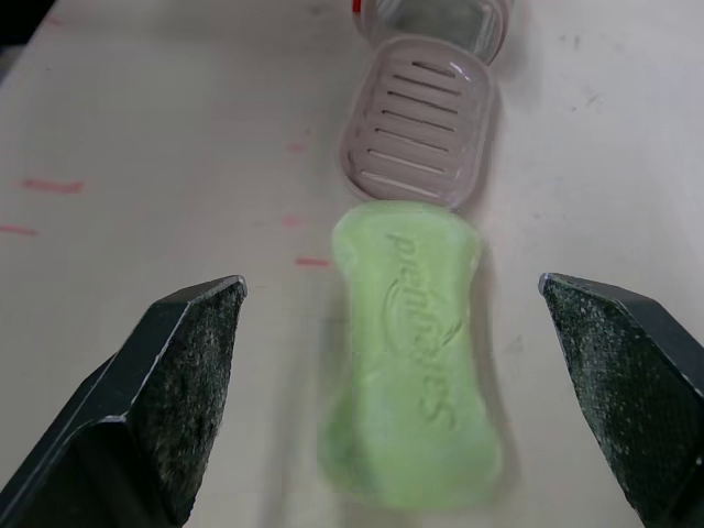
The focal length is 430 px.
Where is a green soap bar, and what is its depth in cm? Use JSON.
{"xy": [409, 439], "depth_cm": 11.5}
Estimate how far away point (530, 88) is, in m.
0.222
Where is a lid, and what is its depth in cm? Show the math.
Pixel: (414, 140)
Endpoints: (355, 105), (488, 143)
Apparent span = √((488 - 355)² + (143 - 105)²) = 138 px
Physical span ≈ 6.3 cm
Distance from the camera = focal length × physical span / apparent span = 430 × 6.3 / 138 = 19.6 cm
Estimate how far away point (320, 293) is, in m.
0.145
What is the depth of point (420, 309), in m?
0.132
